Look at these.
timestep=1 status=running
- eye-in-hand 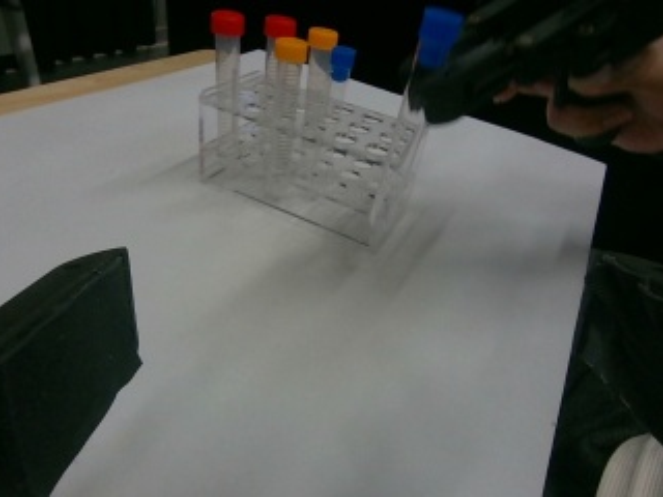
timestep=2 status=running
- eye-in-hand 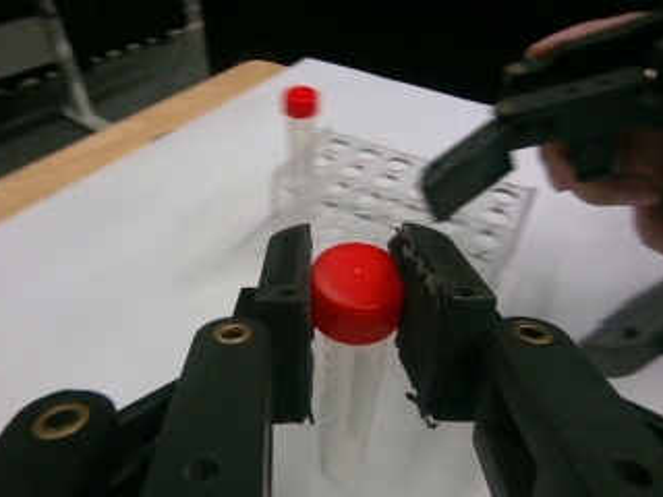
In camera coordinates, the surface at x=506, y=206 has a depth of 283 millimeters.
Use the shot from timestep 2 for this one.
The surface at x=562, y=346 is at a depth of 68 millimeters.
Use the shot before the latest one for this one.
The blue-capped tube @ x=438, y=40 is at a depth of 191 millimeters.
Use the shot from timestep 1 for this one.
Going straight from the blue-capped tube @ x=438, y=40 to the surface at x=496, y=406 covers 180 millimeters.
